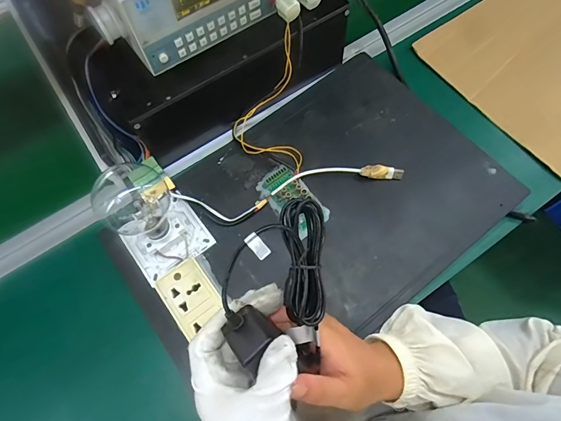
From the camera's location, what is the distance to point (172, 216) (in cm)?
43.7

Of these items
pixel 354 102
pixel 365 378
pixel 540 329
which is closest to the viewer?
pixel 365 378

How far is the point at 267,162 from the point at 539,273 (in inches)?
45.91

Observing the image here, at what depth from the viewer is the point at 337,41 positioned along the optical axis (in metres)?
0.490

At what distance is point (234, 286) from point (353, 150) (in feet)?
0.768

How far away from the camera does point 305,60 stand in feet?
1.555

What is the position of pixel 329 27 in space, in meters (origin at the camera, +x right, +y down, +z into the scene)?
(0.063, -0.238, 0.467)

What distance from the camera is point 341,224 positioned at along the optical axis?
0.431m

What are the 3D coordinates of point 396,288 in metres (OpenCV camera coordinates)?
(0.127, 0.086, 0.395)

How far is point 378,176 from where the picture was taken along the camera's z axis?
17.39 inches

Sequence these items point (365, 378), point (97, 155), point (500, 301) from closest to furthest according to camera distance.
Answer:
point (365, 378), point (97, 155), point (500, 301)

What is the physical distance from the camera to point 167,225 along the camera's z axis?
1.316ft

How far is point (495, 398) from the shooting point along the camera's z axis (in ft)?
0.980

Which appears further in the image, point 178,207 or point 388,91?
point 388,91

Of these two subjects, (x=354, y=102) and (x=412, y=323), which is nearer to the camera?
(x=412, y=323)

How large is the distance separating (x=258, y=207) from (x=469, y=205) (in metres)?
0.251

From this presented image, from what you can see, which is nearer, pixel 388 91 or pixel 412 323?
pixel 412 323

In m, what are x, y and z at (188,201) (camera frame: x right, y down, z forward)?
(-0.112, -0.011, 0.440)

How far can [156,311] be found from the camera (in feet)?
1.329

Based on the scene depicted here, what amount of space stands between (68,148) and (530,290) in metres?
1.366

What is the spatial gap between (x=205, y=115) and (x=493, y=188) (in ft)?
1.320

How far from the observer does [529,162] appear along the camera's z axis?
17.91 inches

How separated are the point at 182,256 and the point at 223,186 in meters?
0.101
